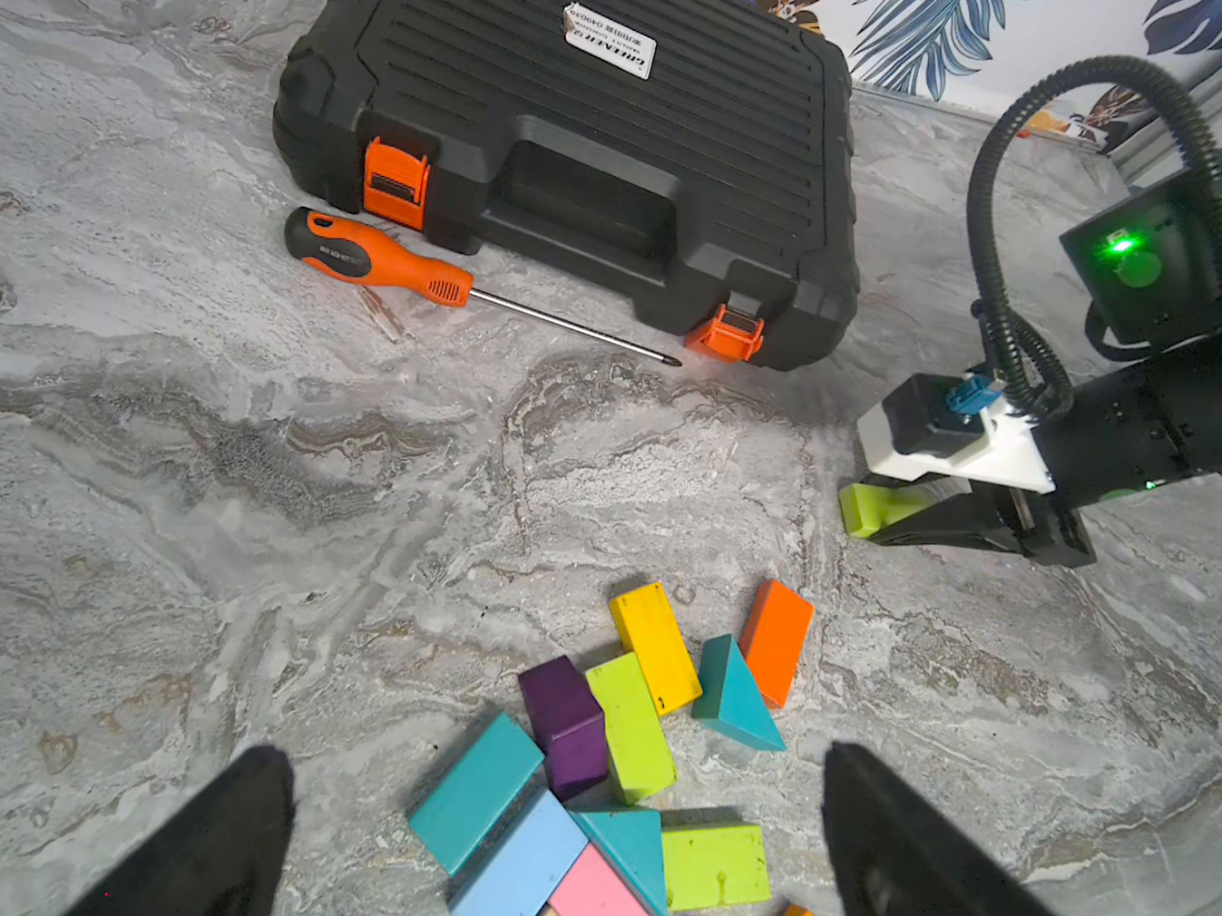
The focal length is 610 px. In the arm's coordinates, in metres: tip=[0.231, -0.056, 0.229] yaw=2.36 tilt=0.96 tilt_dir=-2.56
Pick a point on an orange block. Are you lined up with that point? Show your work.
Orange block: pixel (782, 615)
Where the gripper would land if it went straight down: (427, 766)
Error right in the image ≈ 0.195 m
Error up in the image ≈ 0.072 m
Image right, in the arm's axes = (cos(yaw), sin(yaw)) = (cos(2.36), sin(2.36)) = (-0.710, 0.704)
Image up, in the arm's axes = (-sin(yaw), cos(yaw)) = (-0.704, -0.710)
Move = error right · image right + error up · image up = 0.195 · (-0.710, 0.704) + 0.072 · (-0.704, -0.710) = (-0.189, 0.086) m
New position = tip + move = (0.231, -0.056) + (-0.189, 0.086) = (0.042, 0.030) m
Distance to move = √((-0.189)² + 0.086²) = 0.208 m
Lined up (within 0.02 m)? 0.208 ≥ 0.02, so no
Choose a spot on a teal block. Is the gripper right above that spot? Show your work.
Teal block: pixel (474, 796)
Where the gripper would land if it went straight down: (427, 766)
Error right in the image ≈ 0.020 m
Error up in the image ≈ -0.012 m
Image right, in the arm's axes = (cos(yaw), sin(yaw)) = (cos(2.36), sin(2.36)) = (-0.710, 0.704)
Image up, in the arm's axes = (-sin(yaw), cos(yaw)) = (-0.704, -0.710)
Move = error right · image right + error up · image up = 0.020 · (-0.710, 0.704) + (-0.012) · (-0.704, -0.710) = (-0.006, 0.023) m
New position = tip + move = (0.231, -0.056) + (-0.006, 0.023) = (0.225, -0.033) m
Distance to move = √((-0.006)² + 0.023²) = 0.024 m
Lined up (within 0.02 m)? 0.024 ≥ 0.02, so no
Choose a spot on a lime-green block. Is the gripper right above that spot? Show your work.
Lime-green block: pixel (715, 857)
Where the gripper would land if it went straight down: (427, 766)
Error right in the image ≈ 0.139 m
Error up in the image ≈ -0.038 m
Image right, in the arm's axes = (cos(yaw), sin(yaw)) = (cos(2.36), sin(2.36)) = (-0.710, 0.704)
Image up, in the arm's axes = (-sin(yaw), cos(yaw)) = (-0.704, -0.710)
Move = error right · image right + error up · image up = 0.139 · (-0.710, 0.704) + (-0.038) · (-0.704, -0.710) = (-0.072, 0.125) m
New position = tip + move = (0.231, -0.056) + (-0.072, 0.125) = (0.159, 0.069) m
Distance to move = √((-0.072)² + 0.125²) = 0.144 m
Lined up (within 0.02 m)? 0.144 ≥ 0.02, so no
